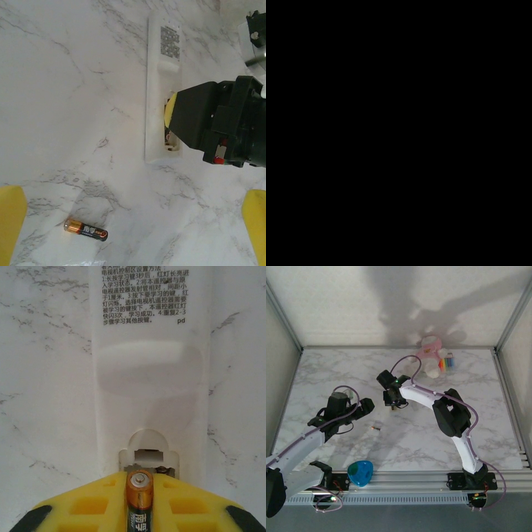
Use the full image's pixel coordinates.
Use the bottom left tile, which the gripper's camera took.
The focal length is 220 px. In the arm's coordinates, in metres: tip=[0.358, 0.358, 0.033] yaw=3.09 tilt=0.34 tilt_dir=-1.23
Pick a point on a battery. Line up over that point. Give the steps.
Battery: at (139, 490)
Going straight down, the gripper lands at: (139, 484)
Offset right in the image ≈ 0.002 m
Offset up in the image ≈ 0.005 m (measured parallel to the ground, though from here the point appears below the landing spot)
Image right, in the arm's axes = (cos(yaw), sin(yaw)) = (cos(3.09), sin(3.09)) = (-0.999, 0.052)
Image up, in the arm's axes = (-sin(yaw), cos(yaw)) = (-0.052, -0.999)
Move = offset right × image right + offset up × image up = 0.002 × (-0.999, 0.052) + 0.005 × (-0.052, -0.999) = (-0.002, -0.005) m
Target = tip + move = (0.358, 0.358) + (-0.002, -0.005) = (0.356, 0.353) m
Distance to move = √((-0.002)² + (-0.005)²) = 0.005 m
Lined up to begin with (within 0.02 m)? 0.005 < 0.02, so yes
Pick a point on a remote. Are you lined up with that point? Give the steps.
Remote: at (149, 377)
Going straight down, the gripper lands at: (139, 484)
Offset right in the image ≈ 0.005 m
Offset up in the image ≈ 0.046 m
Image right, in the arm's axes = (cos(yaw), sin(yaw)) = (cos(3.09), sin(3.09)) = (-0.999, 0.052)
Image up, in the arm's axes = (-sin(yaw), cos(yaw)) = (-0.052, -0.999)
Move = offset right × image right + offset up × image up = 0.005 × (-0.999, 0.052) + 0.046 × (-0.052, -0.999) = (-0.007, -0.046) m
Target = tip + move = (0.358, 0.358) + (-0.007, -0.046) = (0.351, 0.312) m
Distance to move = √((-0.007)² + (-0.046)²) = 0.047 m
Lined up (within 0.02 m)? 0.047 ≥ 0.02, so no
